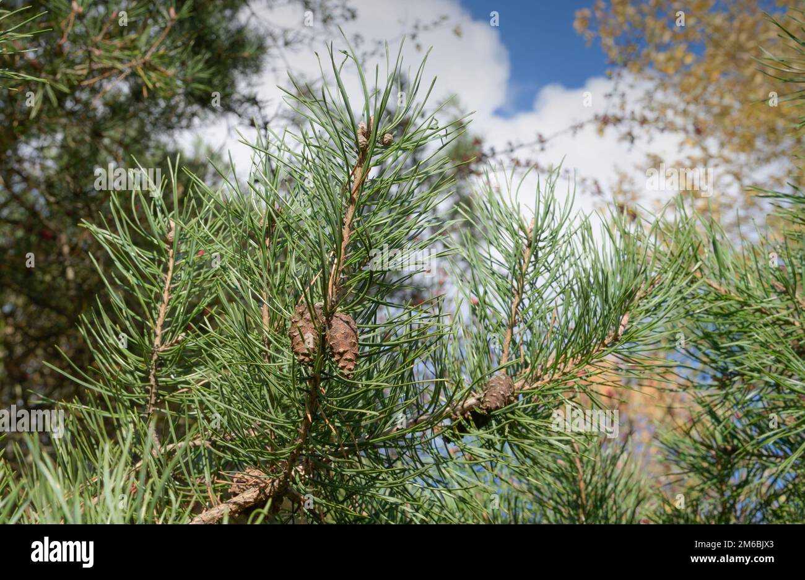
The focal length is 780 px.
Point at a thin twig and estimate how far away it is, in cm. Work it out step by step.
Pixel: (158, 332)
Edge pixels: (155, 448), (171, 220)
Apparent size = sqrt((171 - 155)^2 + (448 - 220)^2) = 229 px
True size: about 15.7 cm
Distance from the camera = focal length * true size / apparent size = 780 * 15.7 / 229 = 53.5 cm
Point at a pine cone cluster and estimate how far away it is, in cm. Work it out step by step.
Pixel: (333, 337)
Edge pixels: (290, 320), (356, 354)
Apparent size = sqrt((356 - 290)^2 + (354 - 320)^2) = 74 px
True size: about 4.0 cm
Distance from the camera = focal length * true size / apparent size = 780 * 4.0 / 74 = 42.2 cm
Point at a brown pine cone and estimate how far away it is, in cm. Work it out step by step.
Pixel: (488, 403)
Edge pixels: (449, 442), (511, 380)
Apparent size = sqrt((511 - 449)^2 + (442 - 380)^2) = 88 px
True size: about 5.8 cm
Distance from the camera = focal length * true size / apparent size = 780 * 5.8 / 88 = 51.4 cm
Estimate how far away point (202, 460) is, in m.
0.549
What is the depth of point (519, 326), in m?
0.573
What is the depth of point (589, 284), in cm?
55.5
